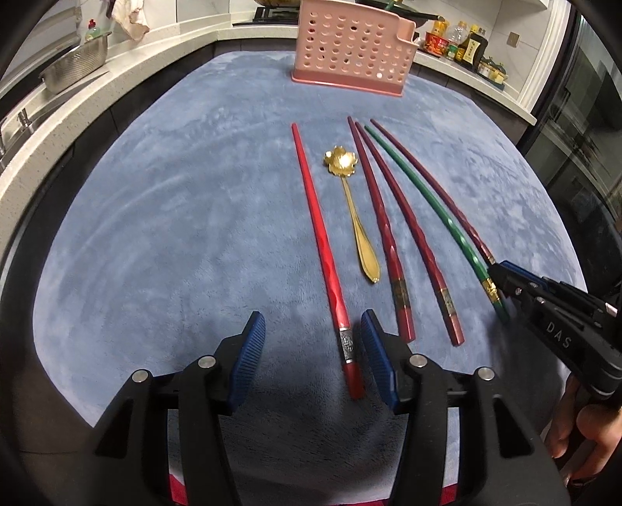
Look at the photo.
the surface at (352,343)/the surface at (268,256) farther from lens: surface at (268,256)
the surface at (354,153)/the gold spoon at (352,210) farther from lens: surface at (354,153)
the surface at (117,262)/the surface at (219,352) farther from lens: surface at (117,262)
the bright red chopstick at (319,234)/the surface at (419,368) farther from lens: bright red chopstick at (319,234)
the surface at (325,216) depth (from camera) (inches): 6.5
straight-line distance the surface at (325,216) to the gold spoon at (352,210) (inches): 0.9
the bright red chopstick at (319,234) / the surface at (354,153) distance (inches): 4.1
